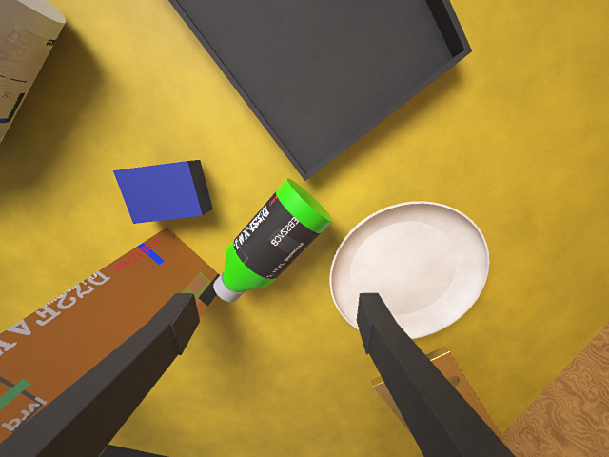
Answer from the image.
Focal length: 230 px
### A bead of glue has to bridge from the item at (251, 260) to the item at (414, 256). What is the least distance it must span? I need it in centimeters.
around 2.6 centimetres

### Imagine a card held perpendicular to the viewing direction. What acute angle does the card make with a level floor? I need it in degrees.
around 19 degrees

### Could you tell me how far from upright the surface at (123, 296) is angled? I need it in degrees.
around 13 degrees

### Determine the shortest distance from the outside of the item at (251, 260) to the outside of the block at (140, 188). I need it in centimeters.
around 3.6 centimetres

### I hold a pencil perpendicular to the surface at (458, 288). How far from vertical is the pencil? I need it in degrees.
around 18 degrees

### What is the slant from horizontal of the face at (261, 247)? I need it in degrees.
around 16 degrees

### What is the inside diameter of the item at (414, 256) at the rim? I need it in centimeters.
around 16.3 centimetres

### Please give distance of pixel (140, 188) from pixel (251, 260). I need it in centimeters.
around 12.1 centimetres

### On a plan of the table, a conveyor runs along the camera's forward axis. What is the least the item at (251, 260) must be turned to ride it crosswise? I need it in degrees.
around 48 degrees

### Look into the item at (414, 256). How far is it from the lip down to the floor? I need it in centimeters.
around 1.4 centimetres

